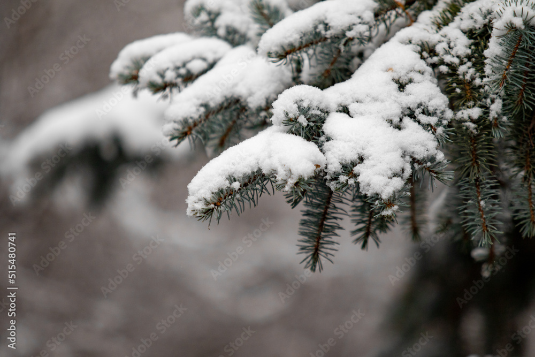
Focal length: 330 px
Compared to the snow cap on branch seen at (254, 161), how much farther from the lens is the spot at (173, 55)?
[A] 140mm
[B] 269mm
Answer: A
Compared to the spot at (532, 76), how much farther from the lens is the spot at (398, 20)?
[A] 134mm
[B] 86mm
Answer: B
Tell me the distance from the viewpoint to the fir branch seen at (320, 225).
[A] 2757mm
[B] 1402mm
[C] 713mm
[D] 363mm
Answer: D
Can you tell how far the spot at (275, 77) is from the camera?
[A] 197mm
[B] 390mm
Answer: B
